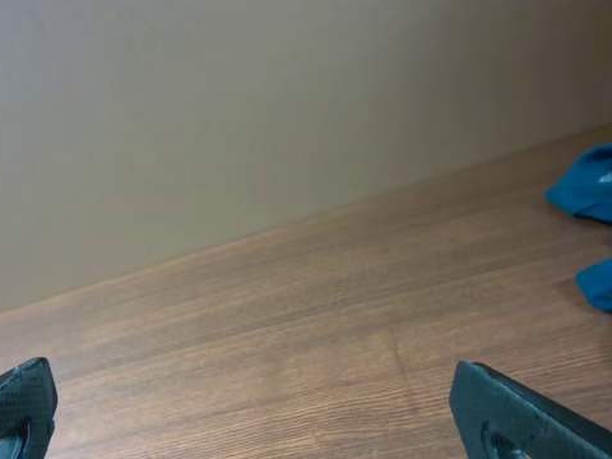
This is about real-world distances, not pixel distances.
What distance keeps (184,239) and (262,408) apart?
0.351 m

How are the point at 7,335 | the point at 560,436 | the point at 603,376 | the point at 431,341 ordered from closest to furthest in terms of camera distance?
the point at 560,436, the point at 603,376, the point at 431,341, the point at 7,335

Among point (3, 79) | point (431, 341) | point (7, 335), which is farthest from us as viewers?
point (7, 335)

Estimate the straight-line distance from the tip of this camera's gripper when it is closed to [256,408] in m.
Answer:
0.263

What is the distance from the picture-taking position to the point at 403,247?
48.7 cm

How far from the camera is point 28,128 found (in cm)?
51.6

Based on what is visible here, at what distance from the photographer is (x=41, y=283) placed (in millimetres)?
620

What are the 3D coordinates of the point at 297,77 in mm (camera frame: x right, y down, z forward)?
(-12, -199, 541)

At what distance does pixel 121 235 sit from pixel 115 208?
1.75 inches

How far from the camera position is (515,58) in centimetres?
57.6

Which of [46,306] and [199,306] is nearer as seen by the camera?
[199,306]

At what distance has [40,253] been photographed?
0.597 m

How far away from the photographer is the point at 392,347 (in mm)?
356

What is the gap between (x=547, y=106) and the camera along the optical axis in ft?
2.013

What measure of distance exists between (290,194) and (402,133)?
18.0cm

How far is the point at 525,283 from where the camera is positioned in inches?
15.13

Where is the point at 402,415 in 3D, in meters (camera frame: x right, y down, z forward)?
(0.066, 0.129, 0.295)

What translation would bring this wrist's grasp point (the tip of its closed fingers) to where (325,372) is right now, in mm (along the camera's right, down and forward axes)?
(26, 85, 253)

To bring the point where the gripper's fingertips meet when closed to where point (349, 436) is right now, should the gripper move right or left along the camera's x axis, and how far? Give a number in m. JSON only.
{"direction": "right", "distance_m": 0.040}

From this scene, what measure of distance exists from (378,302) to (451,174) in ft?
0.989

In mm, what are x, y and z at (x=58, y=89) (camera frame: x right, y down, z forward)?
(-321, -181, 501)

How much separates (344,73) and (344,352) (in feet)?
1.191

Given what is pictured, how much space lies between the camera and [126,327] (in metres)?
0.491

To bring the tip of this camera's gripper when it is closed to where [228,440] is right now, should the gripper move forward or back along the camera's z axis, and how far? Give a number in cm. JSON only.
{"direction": "forward", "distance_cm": 21.6}

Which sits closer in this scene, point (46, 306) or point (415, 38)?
point (415, 38)

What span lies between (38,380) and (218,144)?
509 millimetres

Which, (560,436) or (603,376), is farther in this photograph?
(603,376)
